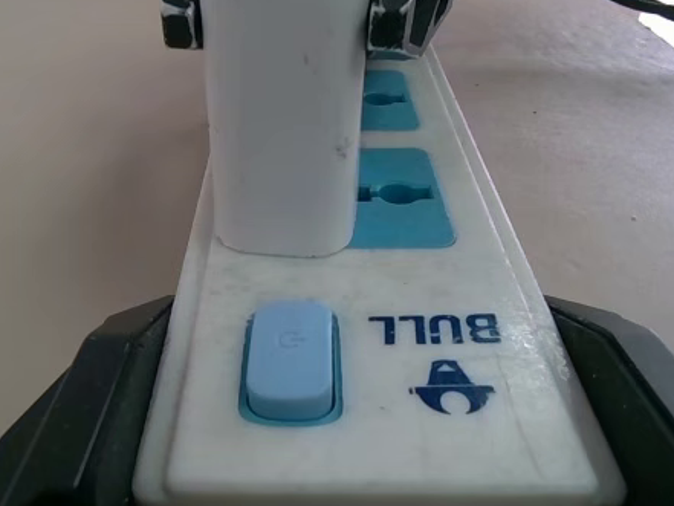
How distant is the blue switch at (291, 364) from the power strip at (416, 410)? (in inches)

~0.7 in

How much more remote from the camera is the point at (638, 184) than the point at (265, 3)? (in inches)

~4.3 in

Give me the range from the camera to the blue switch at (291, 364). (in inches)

~3.1 in

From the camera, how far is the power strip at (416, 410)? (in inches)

~3.1 in

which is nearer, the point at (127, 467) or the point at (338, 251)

the point at (127, 467)

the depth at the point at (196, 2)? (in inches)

~3.3 in

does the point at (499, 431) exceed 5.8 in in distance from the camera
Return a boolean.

false

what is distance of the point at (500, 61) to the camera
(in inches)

~10.1 in

